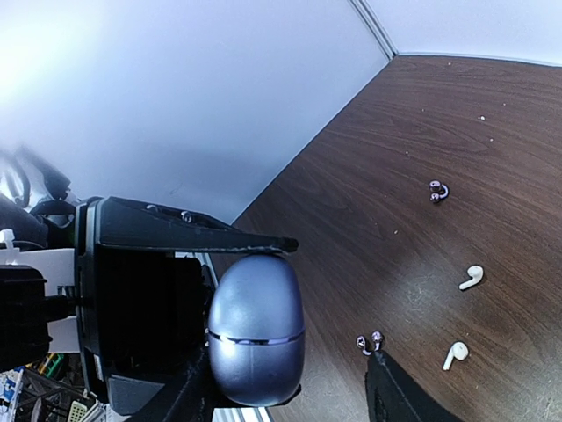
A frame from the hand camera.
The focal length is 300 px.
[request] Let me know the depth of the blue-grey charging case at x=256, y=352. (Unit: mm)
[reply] 71 mm
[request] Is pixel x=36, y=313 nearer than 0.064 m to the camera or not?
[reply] Nope
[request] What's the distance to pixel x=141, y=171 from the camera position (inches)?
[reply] 24.1 in
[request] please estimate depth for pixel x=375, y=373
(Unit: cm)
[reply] 8.1 cm
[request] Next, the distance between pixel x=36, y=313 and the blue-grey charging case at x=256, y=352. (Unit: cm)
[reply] 8.9 cm
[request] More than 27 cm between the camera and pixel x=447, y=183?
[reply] Yep
